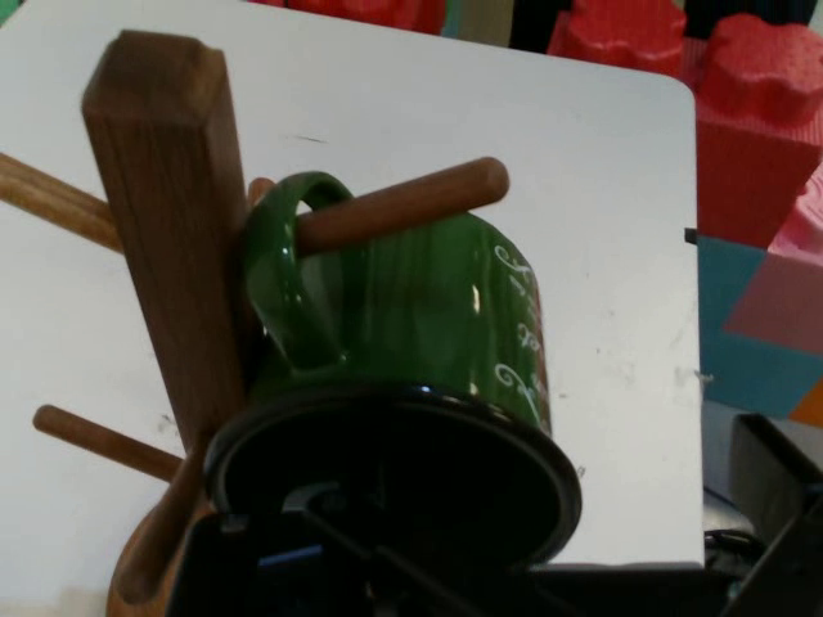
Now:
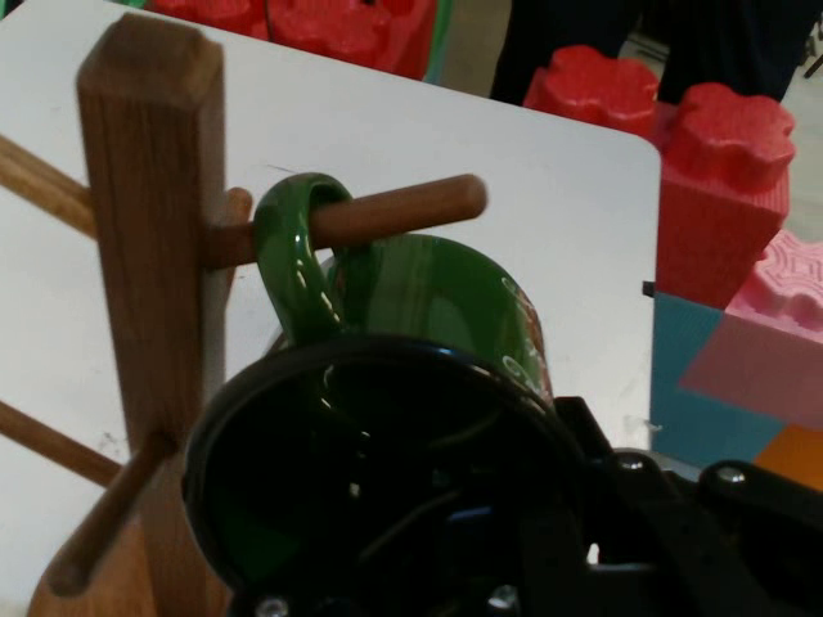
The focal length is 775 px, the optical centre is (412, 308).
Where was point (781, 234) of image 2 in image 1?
[821, 167]
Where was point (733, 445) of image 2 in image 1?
[780, 385]
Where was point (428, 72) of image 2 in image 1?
[446, 24]
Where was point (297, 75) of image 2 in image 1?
[315, 41]
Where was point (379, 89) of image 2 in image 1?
[400, 49]
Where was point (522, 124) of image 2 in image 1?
[549, 73]
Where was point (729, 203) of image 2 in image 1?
[767, 139]
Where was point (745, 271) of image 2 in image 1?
[786, 208]
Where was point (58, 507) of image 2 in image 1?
[119, 493]
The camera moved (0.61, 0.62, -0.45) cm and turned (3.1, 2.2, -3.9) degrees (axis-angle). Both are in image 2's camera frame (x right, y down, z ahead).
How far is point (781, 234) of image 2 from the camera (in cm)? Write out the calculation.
Same point in image 1: (821, 167)
Lens distortion: small
Without the rotation = (821, 167) rotated by (-3.1, -2.2, 3.9) degrees = (788, 238)
Shift in x = 788 - 781 = 7 px, too small to triangulate
Estimated depth ~ 97.2 cm
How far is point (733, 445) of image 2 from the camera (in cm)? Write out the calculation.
Same point in image 1: (780, 385)
Lens distortion: small
Without the rotation = (780, 385) rotated by (-3.1, -2.2, 3.9) degrees = (739, 450)
Shift in x = 739 - 733 = 6 px, too small to triangulate
Estimated depth ~ 109.8 cm
